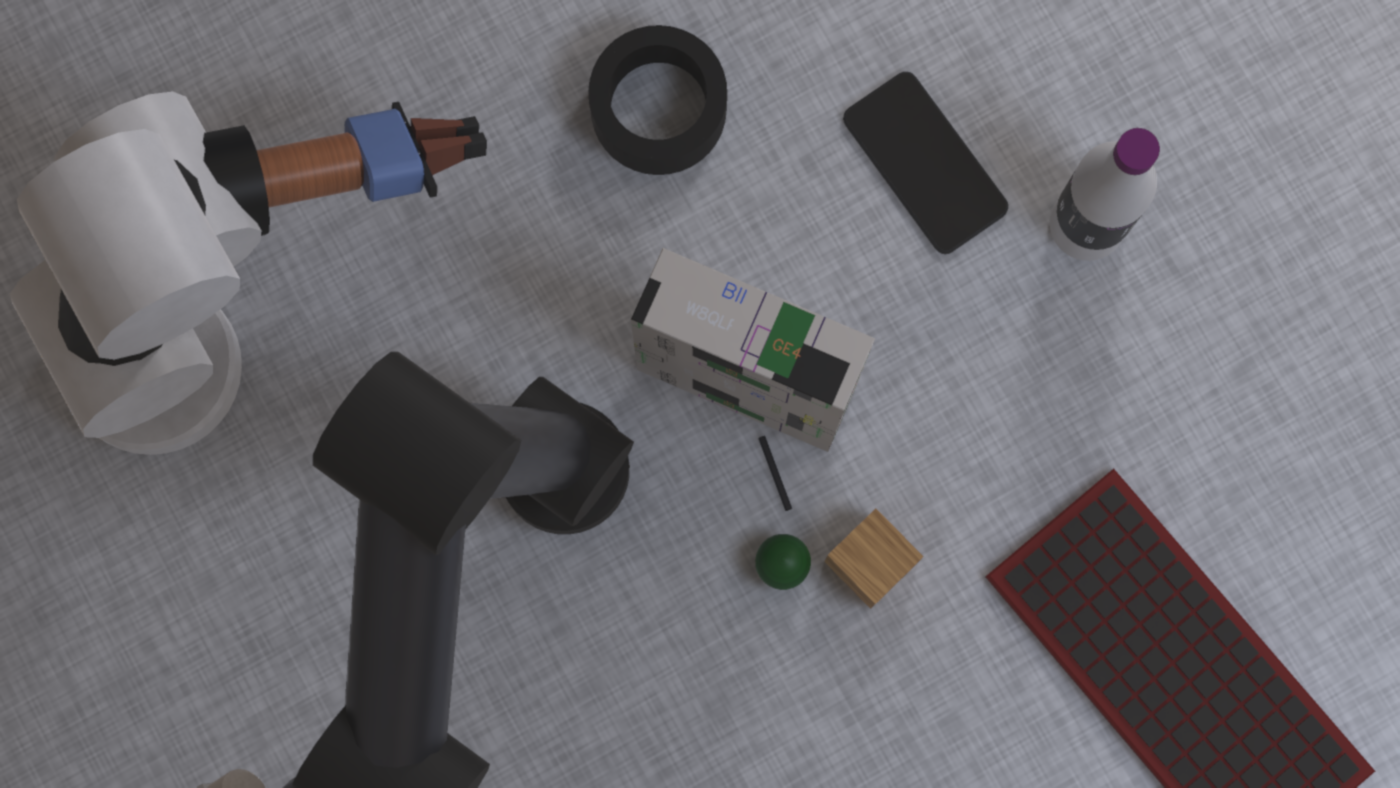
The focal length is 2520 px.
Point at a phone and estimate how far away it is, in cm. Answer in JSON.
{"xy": [925, 162], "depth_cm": 198.6}
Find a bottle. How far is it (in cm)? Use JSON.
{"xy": [1106, 196], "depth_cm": 182.4}
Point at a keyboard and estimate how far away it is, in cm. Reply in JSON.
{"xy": [1168, 653], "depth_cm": 191.6}
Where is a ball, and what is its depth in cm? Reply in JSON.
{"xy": [783, 561], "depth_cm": 190.0}
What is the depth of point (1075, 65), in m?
2.008
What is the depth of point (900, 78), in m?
1.997
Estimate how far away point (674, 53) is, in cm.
197.4
